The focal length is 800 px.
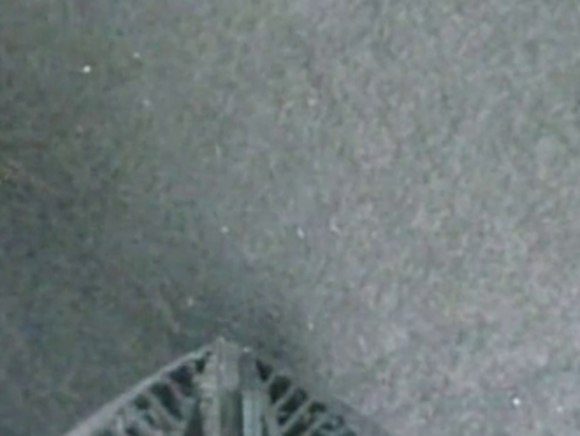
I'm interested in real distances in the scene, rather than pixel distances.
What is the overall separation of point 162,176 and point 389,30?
4.5 cm

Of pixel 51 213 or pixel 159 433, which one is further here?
pixel 51 213

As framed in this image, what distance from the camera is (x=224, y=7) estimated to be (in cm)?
13.5

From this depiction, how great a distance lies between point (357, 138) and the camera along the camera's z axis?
0.423 feet

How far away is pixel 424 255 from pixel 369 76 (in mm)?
30

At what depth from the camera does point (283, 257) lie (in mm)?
132

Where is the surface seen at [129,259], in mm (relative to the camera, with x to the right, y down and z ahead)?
(-28, 7, 139)

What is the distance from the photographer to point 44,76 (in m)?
0.143

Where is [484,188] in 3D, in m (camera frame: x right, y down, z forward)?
(0.030, -0.004, 0.124)

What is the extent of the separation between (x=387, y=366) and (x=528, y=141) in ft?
0.134

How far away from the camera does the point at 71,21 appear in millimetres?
142

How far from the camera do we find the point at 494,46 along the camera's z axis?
12.4 cm

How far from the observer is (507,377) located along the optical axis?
12.3 centimetres

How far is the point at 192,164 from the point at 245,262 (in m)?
0.019

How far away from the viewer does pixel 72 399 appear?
0.141 meters

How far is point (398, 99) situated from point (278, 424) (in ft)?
0.178

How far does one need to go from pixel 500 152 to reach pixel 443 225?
0.55 inches

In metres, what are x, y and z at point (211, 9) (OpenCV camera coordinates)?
(-0.013, -0.035, 0.136)

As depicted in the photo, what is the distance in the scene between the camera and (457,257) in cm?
12.5
